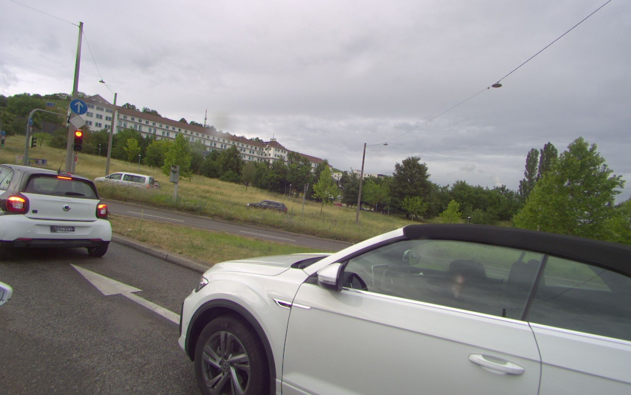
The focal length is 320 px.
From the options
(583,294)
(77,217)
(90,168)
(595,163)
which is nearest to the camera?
(583,294)

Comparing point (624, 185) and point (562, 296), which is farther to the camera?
point (624, 185)

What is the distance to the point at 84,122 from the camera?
13121 mm

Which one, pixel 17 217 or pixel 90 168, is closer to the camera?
pixel 17 217

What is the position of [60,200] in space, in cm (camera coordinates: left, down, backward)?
(437, -9, -552)

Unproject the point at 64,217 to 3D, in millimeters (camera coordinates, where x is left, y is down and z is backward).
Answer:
(4329, 186, -5564)

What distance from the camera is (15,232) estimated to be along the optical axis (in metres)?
5.05

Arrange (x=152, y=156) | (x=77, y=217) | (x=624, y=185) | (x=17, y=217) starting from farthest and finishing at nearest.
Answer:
1. (x=152, y=156)
2. (x=624, y=185)
3. (x=77, y=217)
4. (x=17, y=217)

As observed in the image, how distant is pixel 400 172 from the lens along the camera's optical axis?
253ft

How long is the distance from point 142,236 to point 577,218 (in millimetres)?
29497

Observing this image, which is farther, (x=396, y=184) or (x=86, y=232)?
(x=396, y=184)

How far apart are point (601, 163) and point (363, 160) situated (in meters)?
24.2

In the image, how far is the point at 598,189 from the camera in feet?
85.3

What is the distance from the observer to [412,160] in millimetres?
77400

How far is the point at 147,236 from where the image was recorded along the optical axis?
29.5 feet

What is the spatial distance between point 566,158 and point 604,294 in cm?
3101

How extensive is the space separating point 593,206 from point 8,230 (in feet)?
116

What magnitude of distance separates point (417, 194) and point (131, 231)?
7254cm

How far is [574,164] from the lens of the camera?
25.6 m

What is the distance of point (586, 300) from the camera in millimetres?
2436

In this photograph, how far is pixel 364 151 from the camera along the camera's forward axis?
43.3m

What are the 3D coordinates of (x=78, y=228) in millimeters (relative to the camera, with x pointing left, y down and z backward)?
(4164, 369, -5662)

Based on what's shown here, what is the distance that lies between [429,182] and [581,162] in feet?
170
